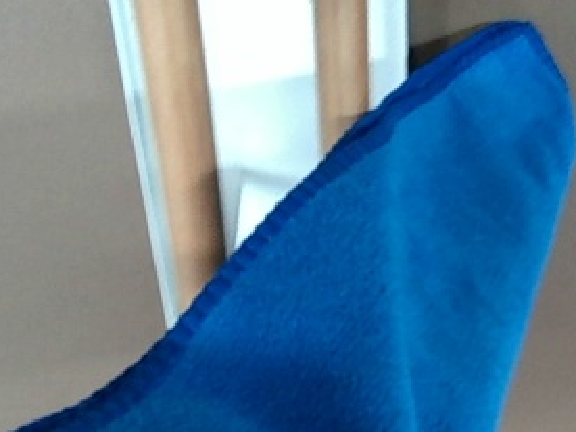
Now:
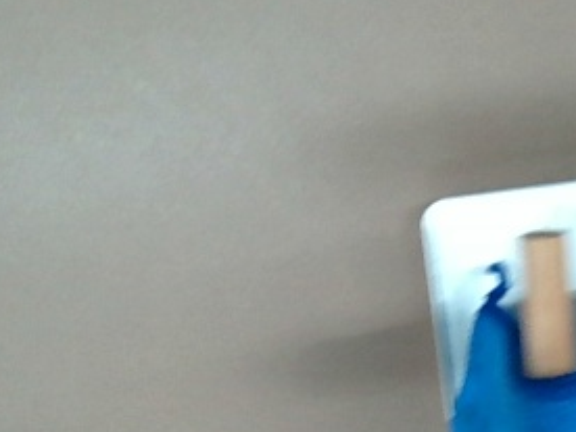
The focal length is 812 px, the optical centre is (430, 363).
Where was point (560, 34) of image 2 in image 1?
out of view
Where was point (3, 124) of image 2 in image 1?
out of view
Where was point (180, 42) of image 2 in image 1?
out of view
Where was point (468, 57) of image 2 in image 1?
out of view
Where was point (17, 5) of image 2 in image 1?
out of view
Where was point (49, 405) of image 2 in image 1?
out of view
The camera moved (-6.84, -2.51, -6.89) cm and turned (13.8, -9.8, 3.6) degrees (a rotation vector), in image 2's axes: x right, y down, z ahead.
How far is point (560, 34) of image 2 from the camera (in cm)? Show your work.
Match in image 1: out of view, so can't triangulate
Depth by eye: about 36.8 cm
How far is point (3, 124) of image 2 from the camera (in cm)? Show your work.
Match in image 1: out of view, so can't triangulate
Depth by eye: about 37.2 cm
